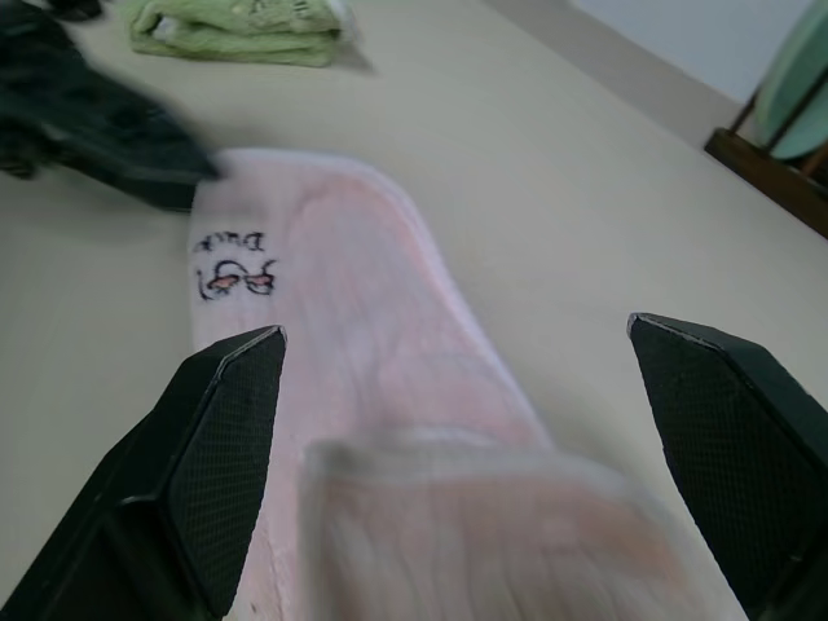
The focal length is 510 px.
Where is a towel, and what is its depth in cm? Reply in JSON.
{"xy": [239, 31], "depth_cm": 37.8}
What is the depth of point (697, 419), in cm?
8.0
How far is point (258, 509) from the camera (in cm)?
8.3
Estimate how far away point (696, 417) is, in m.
0.080
